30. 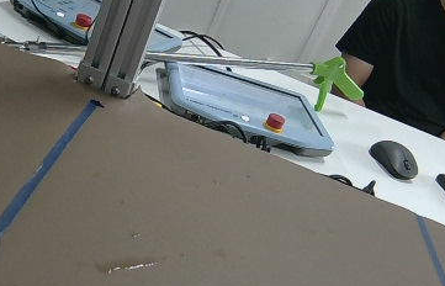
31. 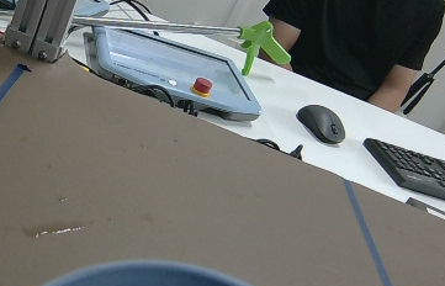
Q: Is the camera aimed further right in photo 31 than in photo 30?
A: yes
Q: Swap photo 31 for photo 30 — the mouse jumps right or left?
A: right
